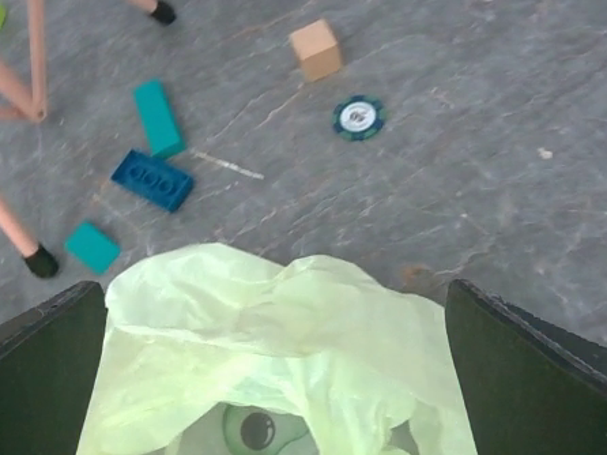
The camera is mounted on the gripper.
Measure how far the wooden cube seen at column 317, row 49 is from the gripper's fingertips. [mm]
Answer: 337 mm
